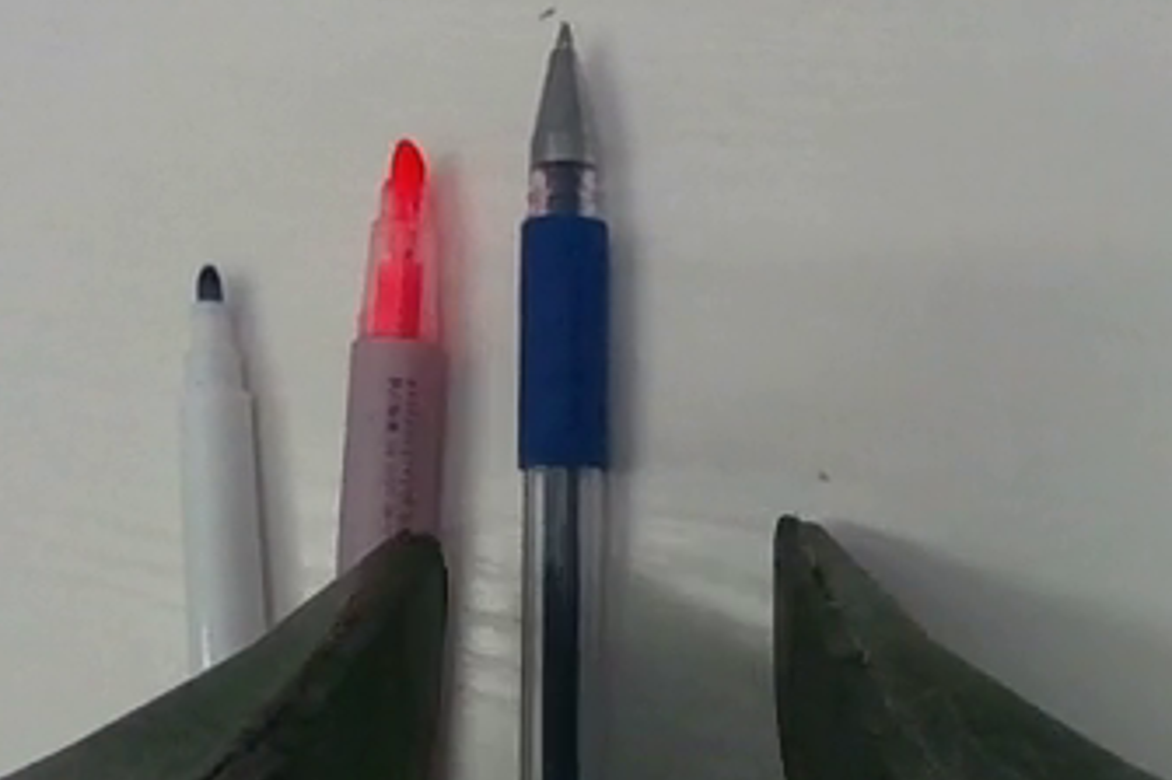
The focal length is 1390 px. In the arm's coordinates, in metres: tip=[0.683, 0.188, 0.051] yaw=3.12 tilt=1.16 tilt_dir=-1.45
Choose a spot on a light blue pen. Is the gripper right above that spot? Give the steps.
Light blue pen: pixel (565, 239)
Spot straight below the gripper: (629, 567)
Error right in the picture ≈ -0.004 m
Error up in the picture ≈ 0.037 m
Picture right, in the arm's axes = (cos(yaw), sin(yaw)) = (cos(3.12), sin(3.12)) = (-1.000, 0.022)
Picture up, in the arm's axes = (-sin(yaw), cos(yaw)) = (-0.022, -1.000)
Move = error right · picture right + error up · picture up = -0.004 · (-1.000, 0.022) + 0.037 · (-0.022, -1.000) = (0.003, -0.037) m
Target = tip + move = (0.683, 0.188) + (0.003, -0.037) = (0.686, 0.151) m
Length of the move = √(0.003² + (-0.037)²) = 0.037 m
Lined up (within 0.02 m)? 0.037 ≥ 0.02, so no
